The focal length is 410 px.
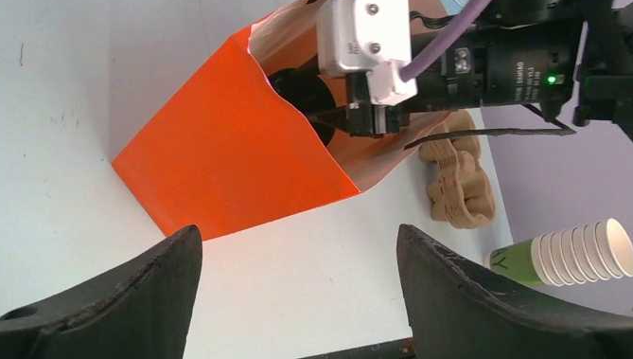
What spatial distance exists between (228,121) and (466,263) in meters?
0.199

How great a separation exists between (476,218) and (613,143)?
1.202 ft

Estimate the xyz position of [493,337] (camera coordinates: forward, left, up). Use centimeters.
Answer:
(7.5, -3.2, -2.9)

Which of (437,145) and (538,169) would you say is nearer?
(437,145)

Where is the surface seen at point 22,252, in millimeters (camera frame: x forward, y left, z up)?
(335, 252, -62)

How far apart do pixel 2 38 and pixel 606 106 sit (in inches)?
19.55

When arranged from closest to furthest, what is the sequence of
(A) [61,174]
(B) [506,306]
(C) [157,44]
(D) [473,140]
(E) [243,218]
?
(B) [506,306] → (E) [243,218] → (A) [61,174] → (C) [157,44] → (D) [473,140]

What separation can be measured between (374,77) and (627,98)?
14.3 cm

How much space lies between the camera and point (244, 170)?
0.937 ft

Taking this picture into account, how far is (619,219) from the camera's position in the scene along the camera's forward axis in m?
0.775

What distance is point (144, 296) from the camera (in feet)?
0.308

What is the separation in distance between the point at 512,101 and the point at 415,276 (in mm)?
199

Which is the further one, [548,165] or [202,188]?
[548,165]

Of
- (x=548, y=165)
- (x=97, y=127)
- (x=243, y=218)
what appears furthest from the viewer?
(x=548, y=165)

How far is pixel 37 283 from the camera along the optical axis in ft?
1.101

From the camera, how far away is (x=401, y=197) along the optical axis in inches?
26.45

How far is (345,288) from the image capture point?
54.1 cm

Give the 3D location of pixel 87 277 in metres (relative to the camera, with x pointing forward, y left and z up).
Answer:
(0.360, 0.209, -0.089)

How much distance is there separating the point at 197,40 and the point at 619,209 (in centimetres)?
80.3

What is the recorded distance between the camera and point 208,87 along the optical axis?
0.861 feet

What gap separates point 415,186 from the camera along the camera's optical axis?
703 mm

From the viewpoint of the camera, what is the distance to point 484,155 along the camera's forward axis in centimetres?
89.1

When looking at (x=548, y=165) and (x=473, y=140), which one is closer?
(x=473, y=140)
